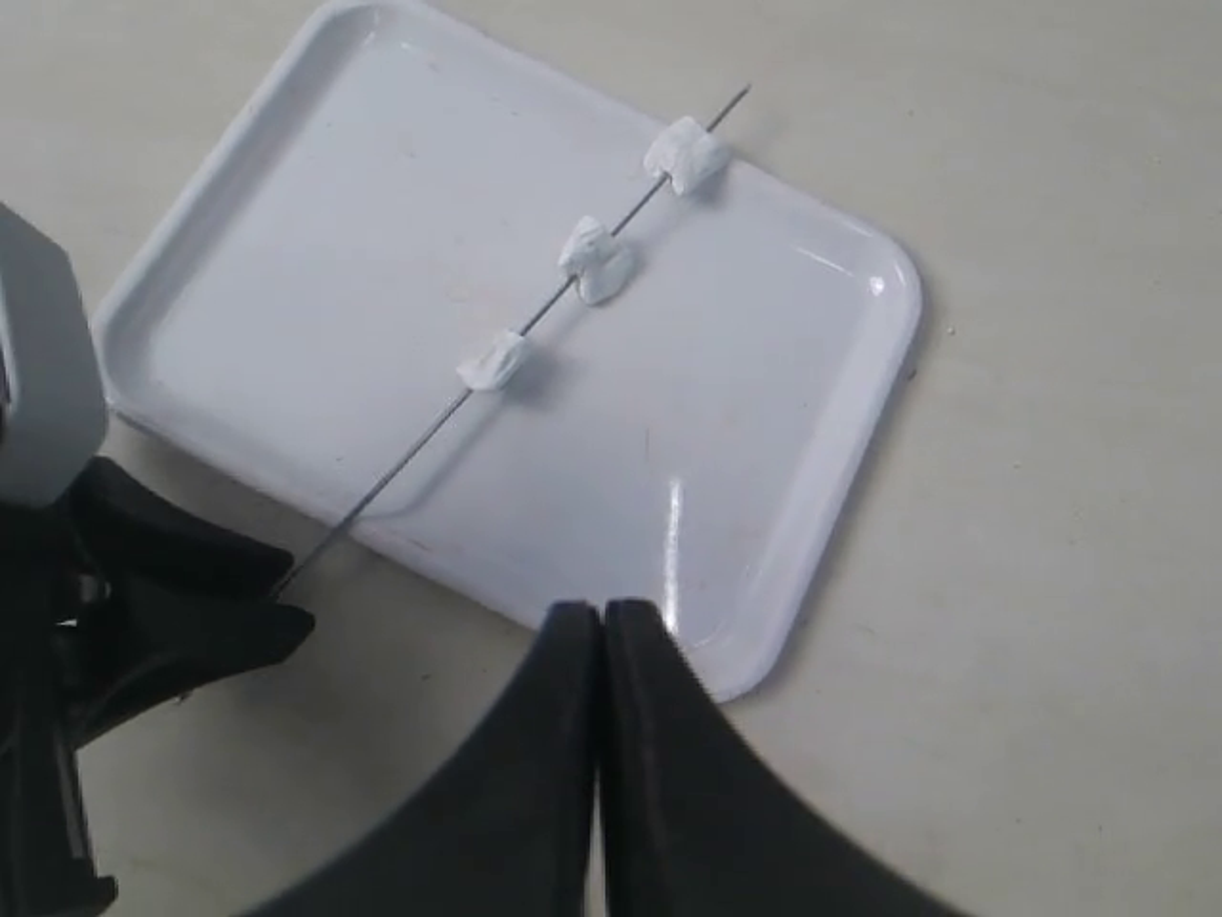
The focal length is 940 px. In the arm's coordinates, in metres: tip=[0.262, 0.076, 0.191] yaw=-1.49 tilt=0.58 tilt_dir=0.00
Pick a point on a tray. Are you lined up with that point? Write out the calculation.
Tray: at (379, 214)
Spot straight below the gripper: (557, 647)
Gap right in the image ≈ -0.072 m
Gap up in the image ≈ 0.159 m
Image right, in the arm's axes = (cos(yaw), sin(yaw)) = (cos(-1.49), sin(-1.49)) = (0.081, -0.997)
Image up, in the arm's axes = (-sin(yaw), cos(yaw)) = (0.997, 0.081)
Move = gap right · image right + gap up · image up = -0.072 · (0.081, -0.997) + 0.159 · (0.997, 0.081) = (0.153, 0.085) m
Goal = tip + move = (0.262, 0.076) + (0.153, 0.085) = (0.415, 0.161) m
Distance to move = √(0.153² + 0.085²) = 0.175 m
Lined up (within 0.02 m)? 0.175 ≥ 0.02, so no
